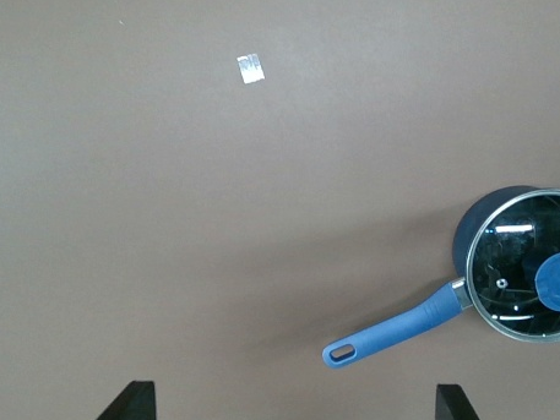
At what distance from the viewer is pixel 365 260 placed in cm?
58.5

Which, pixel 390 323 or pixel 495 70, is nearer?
pixel 390 323

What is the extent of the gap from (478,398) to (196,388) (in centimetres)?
37.1

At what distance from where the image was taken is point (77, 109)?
0.593 m

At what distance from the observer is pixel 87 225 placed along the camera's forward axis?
615 millimetres

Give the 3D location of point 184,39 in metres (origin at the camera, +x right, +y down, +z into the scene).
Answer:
(-0.110, -0.199, 0.567)

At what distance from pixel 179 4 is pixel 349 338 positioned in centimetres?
42.5

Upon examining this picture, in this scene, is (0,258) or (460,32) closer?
(460,32)

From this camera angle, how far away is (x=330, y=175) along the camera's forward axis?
57.4 cm

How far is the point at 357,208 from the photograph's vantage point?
1.890 ft

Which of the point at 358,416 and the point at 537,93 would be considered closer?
the point at 537,93

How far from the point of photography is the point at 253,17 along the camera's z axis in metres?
0.555

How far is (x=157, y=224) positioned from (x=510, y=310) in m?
0.428

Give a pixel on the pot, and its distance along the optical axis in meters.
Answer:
[477,230], 0.482 meters

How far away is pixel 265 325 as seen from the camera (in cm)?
61.2

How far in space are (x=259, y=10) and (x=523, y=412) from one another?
1.994ft

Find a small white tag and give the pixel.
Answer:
[251, 70]

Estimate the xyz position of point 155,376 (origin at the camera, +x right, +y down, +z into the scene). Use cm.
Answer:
(-16.3, 21.9, 63.9)

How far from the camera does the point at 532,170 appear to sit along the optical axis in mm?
546
